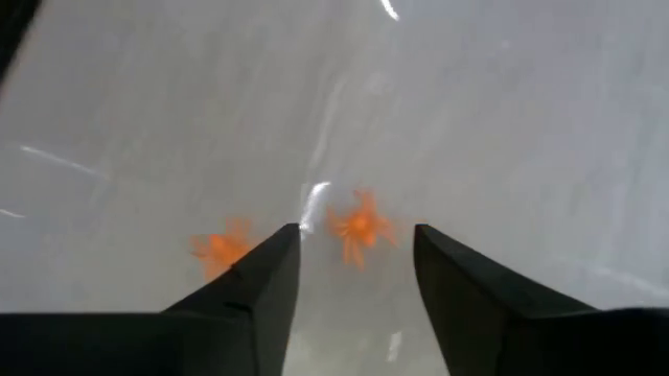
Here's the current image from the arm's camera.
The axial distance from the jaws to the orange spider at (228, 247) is 1.6 inches.
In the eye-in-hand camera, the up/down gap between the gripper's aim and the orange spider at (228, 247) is 1.0 inches down.
